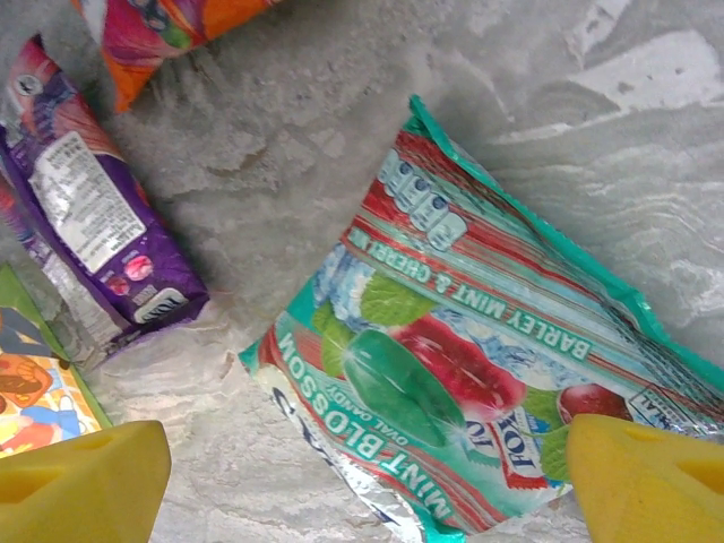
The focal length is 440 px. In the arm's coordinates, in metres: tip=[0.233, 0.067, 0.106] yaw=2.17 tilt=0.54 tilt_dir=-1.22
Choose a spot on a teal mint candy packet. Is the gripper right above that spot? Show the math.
Teal mint candy packet: at (436, 359)
Going straight down, the gripper lands at: (454, 337)
Gap right in the picture ~ -0.005 m
Gap up in the picture ~ -0.009 m
Picture right, in the arm's axes = (cos(yaw), sin(yaw)) = (cos(2.17), sin(2.17)) = (-0.564, 0.826)
Picture up, in the arm's axes = (-sin(yaw), cos(yaw)) = (-0.826, -0.564)
Move = gap right * picture right + gap up * picture up = -0.005 * (-0.564, 0.826) + (-0.009) * (-0.826, -0.564) = (0.010, 0.001) m
Target = tip + move = (0.233, 0.067) + (0.010, 0.001) = (0.243, 0.068) m
Distance to move = sqrt(0.010**2 + 0.001**2) = 0.010 m
Lined up (within 0.02 m)? 0.010 < 0.02, so yes
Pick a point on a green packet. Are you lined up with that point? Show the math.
Green packet: at (49, 407)
Going straight down, the gripper lands at: (454, 337)
Gap right in the picture ~ -0.294 m
Gap up in the picture ~ -0.124 m
Picture right, in the arm's axes = (cos(yaw), sin(yaw)) = (cos(2.17), sin(2.17)) = (-0.564, 0.826)
Picture up, in the arm's axes = (-sin(yaw), cos(yaw)) = (-0.826, -0.564)
Move = gap right * picture right + gap up * picture up = -0.294 * (-0.564, 0.826) + (-0.124) * (-0.826, -0.564) = (0.268, -0.173) m
Target = tip + move = (0.233, 0.067) + (0.268, -0.173) = (0.501, -0.106) m
Distance to move = sqrt(0.268**2 + (-0.173)**2) = 0.319 m
Lined up (within 0.02 m)? 0.319 >= 0.02, so no
